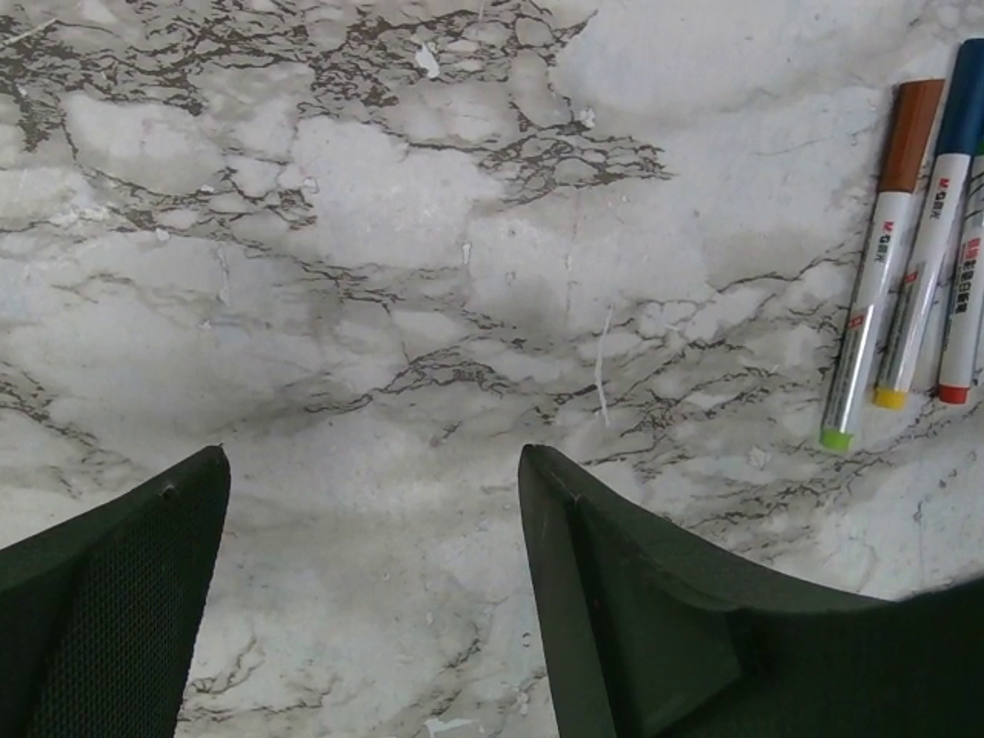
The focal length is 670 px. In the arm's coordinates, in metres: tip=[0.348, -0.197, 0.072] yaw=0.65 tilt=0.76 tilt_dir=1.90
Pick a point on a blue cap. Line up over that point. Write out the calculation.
Blue cap: pixel (981, 57)
Where the gripper would land: (323, 407)
Error right in the picture ~ 0.245 m
Error up in the picture ~ 0.121 m
Picture right, in the arm's axes = (cos(yaw), sin(yaw)) = (cos(0.65), sin(0.65)) = (0.796, 0.605)
Picture up, in the arm's axes = (-sin(yaw), cos(yaw)) = (-0.605, 0.796)
Move = error right * picture right + error up * picture up = 0.245 * (0.796, 0.605) + 0.121 * (-0.605, 0.796) = (0.122, 0.245) m
Goal = tip + move = (0.348, -0.197) + (0.122, 0.245) = (0.470, 0.048) m
Length of the move = sqrt(0.122**2 + 0.245**2) = 0.274 m
Already lined up (within 0.02 m)? 0.274 >= 0.02, so no
